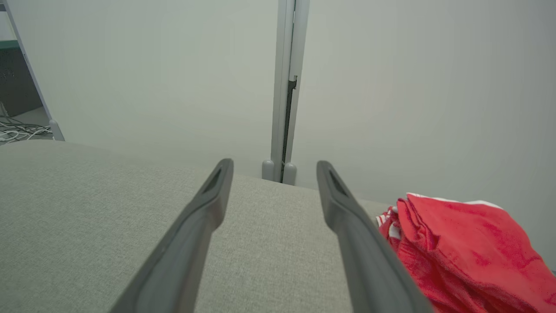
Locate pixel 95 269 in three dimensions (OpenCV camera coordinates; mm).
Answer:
(-187, 120, 211)

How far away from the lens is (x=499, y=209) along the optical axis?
246 mm

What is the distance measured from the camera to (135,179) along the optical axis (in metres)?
0.360

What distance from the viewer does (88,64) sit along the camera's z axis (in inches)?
27.21

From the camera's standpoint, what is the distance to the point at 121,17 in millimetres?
588

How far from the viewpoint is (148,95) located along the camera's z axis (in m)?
0.684

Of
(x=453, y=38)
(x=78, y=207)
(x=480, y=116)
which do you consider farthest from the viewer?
(x=480, y=116)

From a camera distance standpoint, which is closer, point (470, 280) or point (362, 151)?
point (470, 280)

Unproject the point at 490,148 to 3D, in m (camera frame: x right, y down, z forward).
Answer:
(0.531, -0.011, 0.512)

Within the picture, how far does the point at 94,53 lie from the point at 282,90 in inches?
24.87

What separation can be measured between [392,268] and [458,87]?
587mm

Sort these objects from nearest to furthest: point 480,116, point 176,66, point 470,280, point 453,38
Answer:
1. point 470,280
2. point 453,38
3. point 480,116
4. point 176,66

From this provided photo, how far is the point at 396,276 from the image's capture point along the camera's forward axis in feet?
0.199

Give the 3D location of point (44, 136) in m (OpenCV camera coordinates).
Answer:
(-1.401, -0.101, 1.218)

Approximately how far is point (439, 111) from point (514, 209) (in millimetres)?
380

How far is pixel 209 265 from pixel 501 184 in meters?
0.740

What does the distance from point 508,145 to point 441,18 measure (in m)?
0.352

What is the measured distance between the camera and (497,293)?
0.150 metres

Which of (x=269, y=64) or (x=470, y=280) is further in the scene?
(x=269, y=64)

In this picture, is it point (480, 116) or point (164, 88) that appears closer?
point (480, 116)

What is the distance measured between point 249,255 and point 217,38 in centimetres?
53.1

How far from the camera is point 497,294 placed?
5.90 inches

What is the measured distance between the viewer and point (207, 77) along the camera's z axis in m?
0.604
